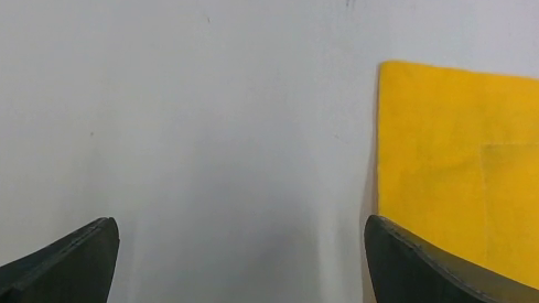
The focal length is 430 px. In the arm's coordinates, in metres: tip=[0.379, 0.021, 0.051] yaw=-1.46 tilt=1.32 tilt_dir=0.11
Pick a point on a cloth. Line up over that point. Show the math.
Cloth: at (481, 150)
Where the gripper would land: (238, 255)
Offset right in the picture ≈ 0.112 m
Offset up in the picture ≈ 0.048 m
Picture right, in the arm's axes = (cos(yaw), sin(yaw)) = (cos(-1.46), sin(-1.46)) = (0.111, -0.994)
Picture up, in the arm's axes = (-sin(yaw), cos(yaw)) = (0.994, 0.111)
Move = offset right × picture right + offset up × picture up = 0.112 × (0.111, -0.994) + 0.048 × (0.994, 0.111) = (0.060, -0.106) m
New position = tip + move = (0.379, 0.021) + (0.060, -0.106) = (0.439, -0.085) m
Length of the move = √(0.060² + (-0.106)²) = 0.122 m
Lined up before the move (within 0.02 m)? 0.122 ≥ 0.02, so no
